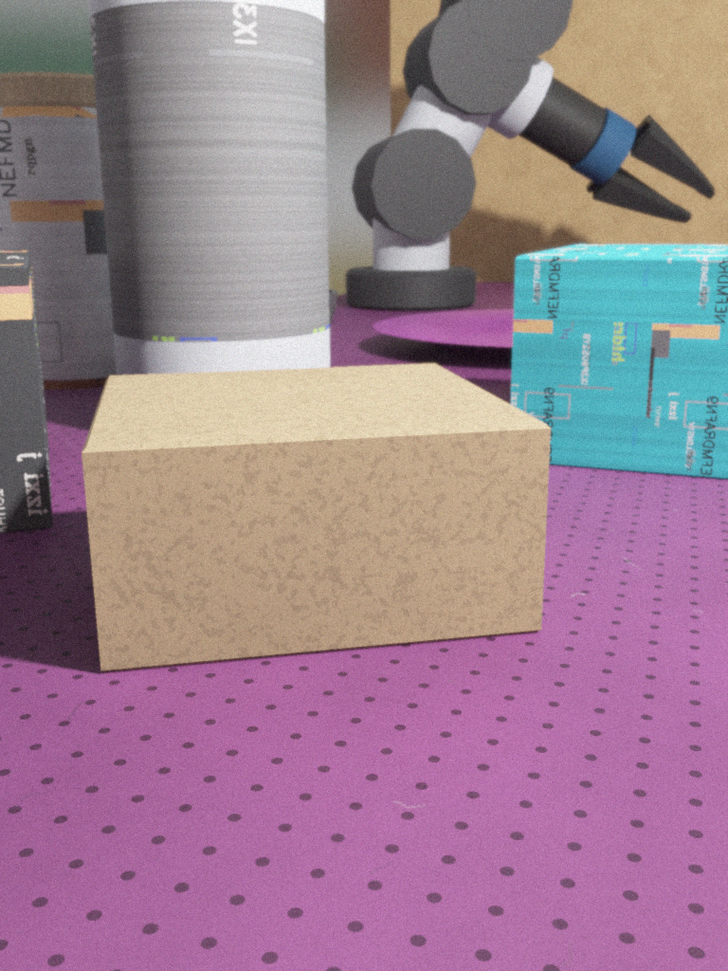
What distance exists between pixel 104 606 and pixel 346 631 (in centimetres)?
4.7

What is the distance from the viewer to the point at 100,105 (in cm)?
35.8

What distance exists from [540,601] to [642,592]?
0.120 feet

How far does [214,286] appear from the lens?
1.161 ft

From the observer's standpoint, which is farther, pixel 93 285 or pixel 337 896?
pixel 93 285

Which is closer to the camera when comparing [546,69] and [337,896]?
[337,896]

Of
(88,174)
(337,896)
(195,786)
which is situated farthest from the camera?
(88,174)

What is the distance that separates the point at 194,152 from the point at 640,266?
15.8cm

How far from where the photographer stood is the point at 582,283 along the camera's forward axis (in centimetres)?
31.9

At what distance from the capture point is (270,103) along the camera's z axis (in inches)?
13.57

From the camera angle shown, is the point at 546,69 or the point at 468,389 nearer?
the point at 468,389

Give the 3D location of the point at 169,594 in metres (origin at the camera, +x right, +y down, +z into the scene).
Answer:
(-0.037, 0.021, 0.186)

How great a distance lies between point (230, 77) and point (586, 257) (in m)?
0.138

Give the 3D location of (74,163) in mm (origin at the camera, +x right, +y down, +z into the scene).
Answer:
(-138, -154, 463)

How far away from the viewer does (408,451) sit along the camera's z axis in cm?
18.8

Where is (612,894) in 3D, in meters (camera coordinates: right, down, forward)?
(0.032, 0.053, 0.126)

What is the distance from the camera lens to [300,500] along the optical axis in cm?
18.6

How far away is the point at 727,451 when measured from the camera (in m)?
0.316

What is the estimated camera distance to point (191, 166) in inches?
13.48

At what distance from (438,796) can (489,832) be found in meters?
0.011

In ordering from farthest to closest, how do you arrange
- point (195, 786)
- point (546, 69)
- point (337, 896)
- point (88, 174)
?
point (546, 69), point (88, 174), point (195, 786), point (337, 896)

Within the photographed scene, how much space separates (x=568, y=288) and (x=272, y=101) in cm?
12.5

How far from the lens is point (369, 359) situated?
0.588 meters
